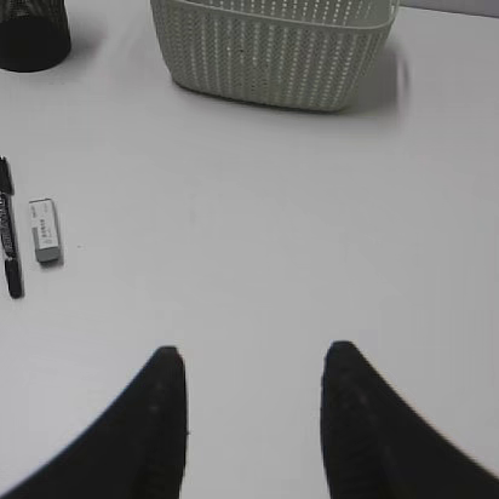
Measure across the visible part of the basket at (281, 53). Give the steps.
Real span ≈ 17.3 cm
Opposite edges: (164, 55), (374, 55)
Span in pixels = 374 − 164 = 210 px
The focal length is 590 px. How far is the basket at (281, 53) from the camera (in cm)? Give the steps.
Distance = focal length × real span / span in pixels = 590 × 17.3 / 210 = 48.6 cm
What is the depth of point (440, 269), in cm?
41.9
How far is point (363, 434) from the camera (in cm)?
8.8
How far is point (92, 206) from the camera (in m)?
0.431
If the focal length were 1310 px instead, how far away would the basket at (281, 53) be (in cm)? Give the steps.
Distance = focal length × real span / span in pixels = 1310 × 17.3 / 210 = 107.9 cm
